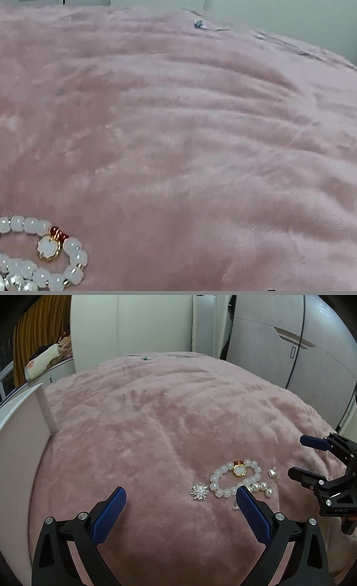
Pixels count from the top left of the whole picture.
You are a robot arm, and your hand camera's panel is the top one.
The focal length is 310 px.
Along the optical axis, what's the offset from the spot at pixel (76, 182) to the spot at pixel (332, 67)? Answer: 350mm
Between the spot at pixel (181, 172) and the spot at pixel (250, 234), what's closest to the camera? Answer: The spot at pixel (250, 234)
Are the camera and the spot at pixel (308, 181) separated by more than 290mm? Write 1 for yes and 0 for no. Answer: 0
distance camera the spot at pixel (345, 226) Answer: 191mm
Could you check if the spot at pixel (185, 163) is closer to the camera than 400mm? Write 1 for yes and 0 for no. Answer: 1
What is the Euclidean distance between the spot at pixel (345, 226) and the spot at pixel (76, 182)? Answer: 191mm
